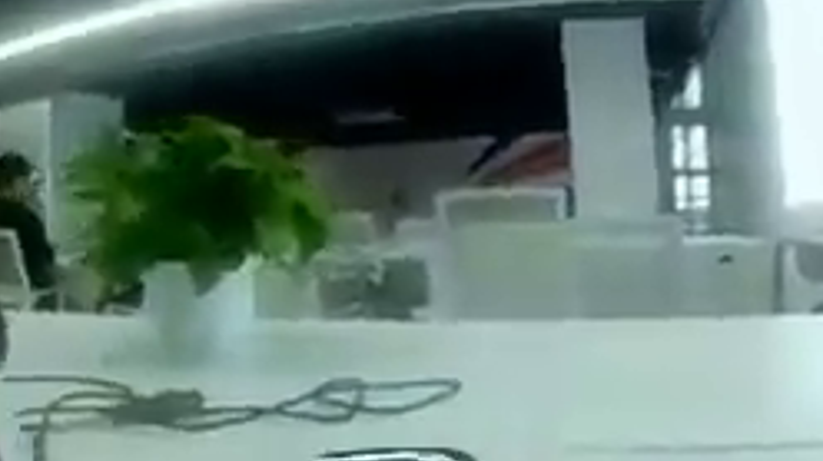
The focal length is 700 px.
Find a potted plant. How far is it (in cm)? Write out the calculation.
Location: (194, 203)
Endpoints: (114, 288), (262, 140)
Apparent size = sqrt((262 - 114)^2 + (288 - 140)^2) = 209 px
Physical size: about 27.0 cm
Depth = focal length * physical size / apparent size = 700 * 27.0 / 209 = 90.4 cm
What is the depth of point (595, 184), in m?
5.15
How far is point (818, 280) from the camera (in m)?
2.04
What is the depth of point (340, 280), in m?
4.38
